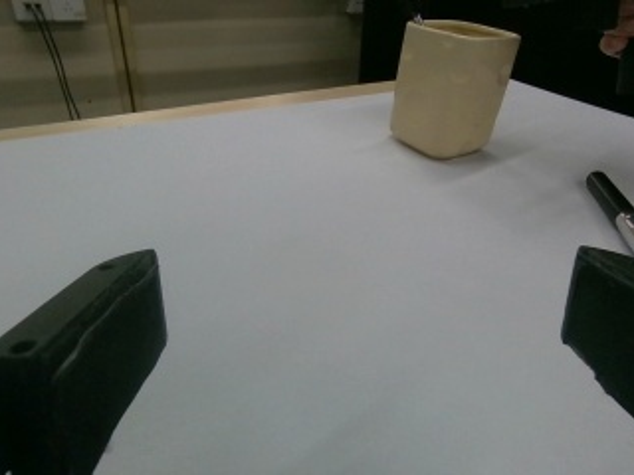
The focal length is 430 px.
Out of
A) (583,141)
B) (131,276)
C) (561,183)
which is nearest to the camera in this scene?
(131,276)

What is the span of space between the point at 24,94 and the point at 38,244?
1.26m

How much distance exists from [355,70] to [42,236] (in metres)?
1.83

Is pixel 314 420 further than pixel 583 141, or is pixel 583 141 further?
pixel 583 141

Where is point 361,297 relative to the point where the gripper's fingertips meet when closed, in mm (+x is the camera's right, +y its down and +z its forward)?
(14, 26, 127)

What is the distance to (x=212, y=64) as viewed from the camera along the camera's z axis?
153.2 cm

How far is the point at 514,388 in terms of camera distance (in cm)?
19.7

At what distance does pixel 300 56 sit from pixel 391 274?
5.356 ft

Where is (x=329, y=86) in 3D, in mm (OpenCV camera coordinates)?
(56, -657, 1865)

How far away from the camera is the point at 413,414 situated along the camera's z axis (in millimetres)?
183

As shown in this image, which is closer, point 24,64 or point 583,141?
point 583,141

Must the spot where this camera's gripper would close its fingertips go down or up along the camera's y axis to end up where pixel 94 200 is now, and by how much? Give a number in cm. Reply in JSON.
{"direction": "up", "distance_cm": 3.3}

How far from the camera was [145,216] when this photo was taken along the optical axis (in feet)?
0.95

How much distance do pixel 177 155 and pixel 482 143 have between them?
0.28 metres

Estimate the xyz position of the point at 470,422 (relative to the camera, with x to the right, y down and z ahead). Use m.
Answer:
(0.065, 0.079, 0.182)

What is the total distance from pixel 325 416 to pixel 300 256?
0.360 ft

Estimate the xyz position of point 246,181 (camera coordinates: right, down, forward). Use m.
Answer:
(-0.056, -0.045, 0.343)

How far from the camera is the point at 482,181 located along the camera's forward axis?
1.232 ft

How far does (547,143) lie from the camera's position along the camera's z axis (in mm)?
464

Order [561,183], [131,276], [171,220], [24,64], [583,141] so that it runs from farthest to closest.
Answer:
1. [24,64]
2. [583,141]
3. [561,183]
4. [171,220]
5. [131,276]

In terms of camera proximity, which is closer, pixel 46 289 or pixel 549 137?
pixel 46 289

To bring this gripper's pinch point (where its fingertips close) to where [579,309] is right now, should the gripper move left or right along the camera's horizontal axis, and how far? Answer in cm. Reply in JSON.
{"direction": "right", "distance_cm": 4.2}

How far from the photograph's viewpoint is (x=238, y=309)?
0.741ft

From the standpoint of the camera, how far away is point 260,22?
1552 millimetres

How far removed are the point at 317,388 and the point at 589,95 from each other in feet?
3.12

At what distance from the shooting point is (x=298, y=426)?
0.572ft

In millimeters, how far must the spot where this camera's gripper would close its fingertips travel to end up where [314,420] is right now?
94
